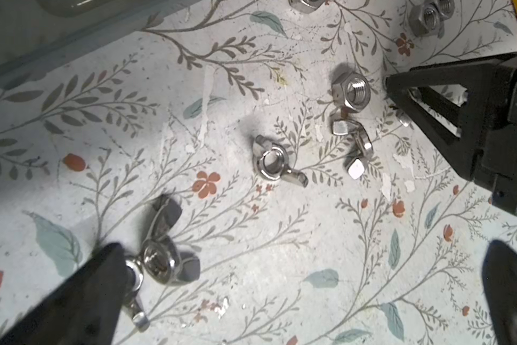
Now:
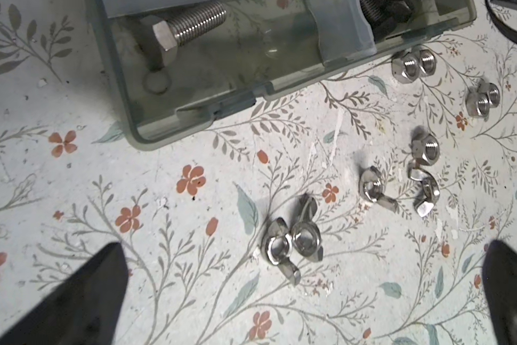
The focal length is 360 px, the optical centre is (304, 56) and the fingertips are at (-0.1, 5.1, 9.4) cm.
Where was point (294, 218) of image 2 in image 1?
[144, 236]
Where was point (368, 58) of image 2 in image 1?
out of view
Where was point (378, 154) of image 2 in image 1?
[280, 115]
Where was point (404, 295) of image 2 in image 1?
[344, 280]
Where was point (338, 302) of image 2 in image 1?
[240, 318]
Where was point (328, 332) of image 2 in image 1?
out of view
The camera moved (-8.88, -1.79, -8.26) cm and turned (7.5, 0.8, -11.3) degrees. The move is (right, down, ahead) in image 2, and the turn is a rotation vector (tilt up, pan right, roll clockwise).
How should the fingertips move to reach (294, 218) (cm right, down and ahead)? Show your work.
Same point in image 1: (144, 236)
Lens distortion: small
Without the rotation = (144, 236) rotated by (-7.5, -0.8, 11.3) degrees = (86, 261)
Parallax in x = 86 - 294 = -208 px
Pixels from centre = 86 - 304 = -218 px
Depth = (focal length * move right - pixels from centre * move ahead) / parallax = (360 * (-8.88) - (-218) * (-8.26)) / (-208) = (-3196.8 - 1800.68) / (-208) = -4997.48 / (-208) = 24.0 cm
Right of the camera ~ -0.7 cm
Down from the camera ~ 10.1 cm
From the fingertips = (right, down, depth) - fingertips = (-0.7, 10.1, 24.0) - (-0.1, 5.1, 9.4) = (-0.6, 5.0, 14.6) cm
Would closing now pinch that exact spot? no
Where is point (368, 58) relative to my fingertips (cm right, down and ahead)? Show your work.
Same point in image 1: out of view, so can't triangulate
Depth ~ 24.0 cm
Right of the camera = (x - centre x) * depth / focal length = (368 - 304) * 24.0 / 360 = 4.3 cm
Down from the camera = (y - centre y) * depth / focal length = (58 - 56) * 24.0 / 360 = 0.1 cm
From the fingertips = (right, down, depth) - fingertips = (4.3, 0.1, 24.0) - (-0.1, 5.1, 9.4) = (4.4, -5.0, 14.6) cm
Would closing now pinch that exact spot? no
